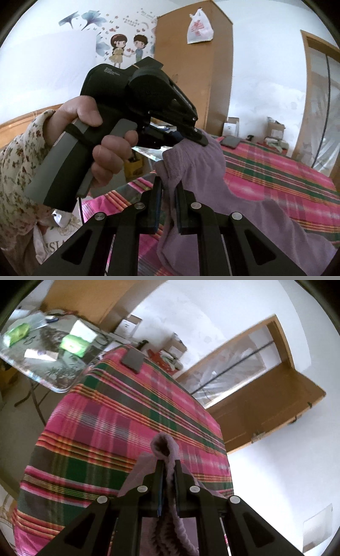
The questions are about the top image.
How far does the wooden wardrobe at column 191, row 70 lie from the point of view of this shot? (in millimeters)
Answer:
1097 millimeters
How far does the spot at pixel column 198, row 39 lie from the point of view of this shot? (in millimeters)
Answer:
858 millimeters
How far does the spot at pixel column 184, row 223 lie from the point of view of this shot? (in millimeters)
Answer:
65 millimeters
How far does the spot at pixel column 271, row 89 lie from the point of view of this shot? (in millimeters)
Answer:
1020 millimeters
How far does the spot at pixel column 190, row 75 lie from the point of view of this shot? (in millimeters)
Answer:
1122 millimeters
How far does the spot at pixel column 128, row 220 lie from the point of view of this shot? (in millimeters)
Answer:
62 millimeters
